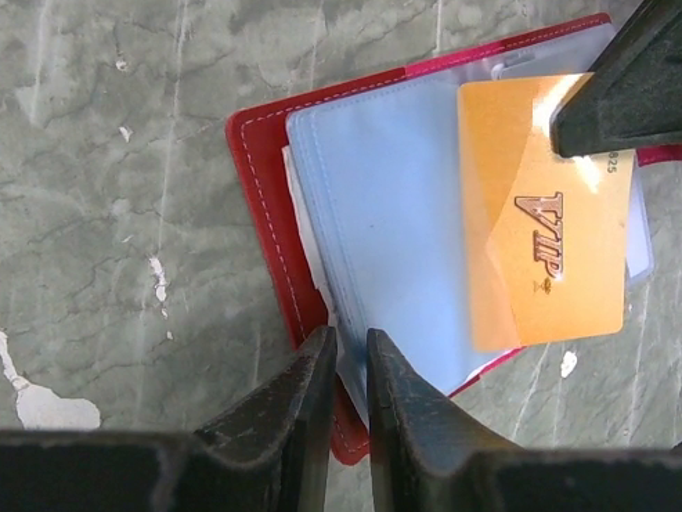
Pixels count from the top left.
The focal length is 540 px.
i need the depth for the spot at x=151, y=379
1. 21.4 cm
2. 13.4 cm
2. 13.4 cm
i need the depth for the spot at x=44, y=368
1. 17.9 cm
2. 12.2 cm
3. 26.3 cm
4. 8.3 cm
2. 12.2 cm
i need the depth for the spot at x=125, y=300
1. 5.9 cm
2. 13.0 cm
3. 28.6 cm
2. 13.0 cm
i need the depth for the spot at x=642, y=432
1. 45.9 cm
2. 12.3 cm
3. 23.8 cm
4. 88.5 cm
3. 23.8 cm
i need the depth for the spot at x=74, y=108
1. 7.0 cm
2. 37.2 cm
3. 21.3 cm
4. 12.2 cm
4. 12.2 cm
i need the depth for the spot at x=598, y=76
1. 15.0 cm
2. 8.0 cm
1. 15.0 cm
